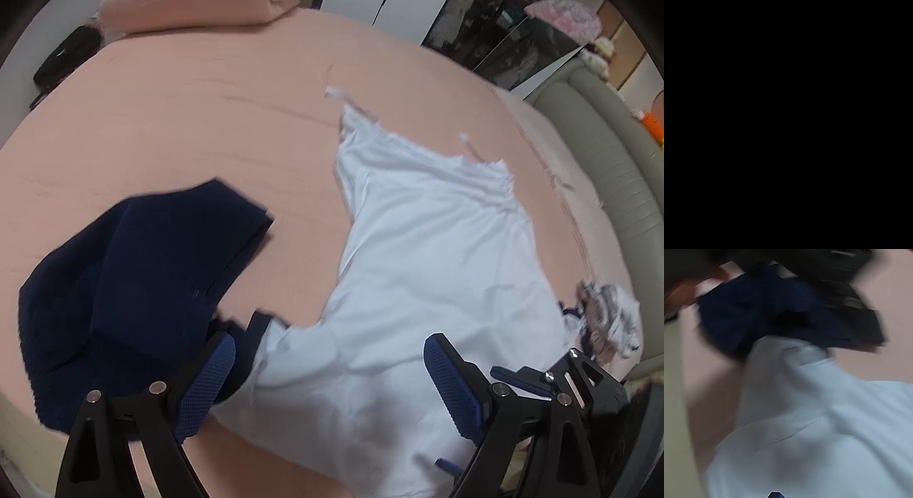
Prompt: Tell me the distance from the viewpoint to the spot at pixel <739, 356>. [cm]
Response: That's 28.9 centimeters.

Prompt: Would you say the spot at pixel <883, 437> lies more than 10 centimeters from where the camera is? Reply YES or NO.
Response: YES

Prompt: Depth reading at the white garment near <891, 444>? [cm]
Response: 16.5 centimeters, roughly.

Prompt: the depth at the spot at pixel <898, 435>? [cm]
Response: It's about 17.1 centimeters away.

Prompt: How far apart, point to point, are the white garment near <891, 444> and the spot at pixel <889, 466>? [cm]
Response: ~2.1 centimeters

